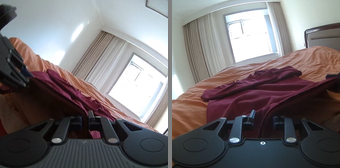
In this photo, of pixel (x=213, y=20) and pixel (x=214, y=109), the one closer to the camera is pixel (x=214, y=109).
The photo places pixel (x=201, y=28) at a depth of 7.4 feet.
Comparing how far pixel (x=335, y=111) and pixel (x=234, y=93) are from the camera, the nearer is pixel (x=335, y=111).
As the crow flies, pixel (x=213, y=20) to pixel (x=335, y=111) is 10.8 feet.
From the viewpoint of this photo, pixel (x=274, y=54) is 9.9 feet away.
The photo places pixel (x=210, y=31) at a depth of 7.7 feet.
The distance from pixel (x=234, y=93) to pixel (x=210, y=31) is 9.4 feet.
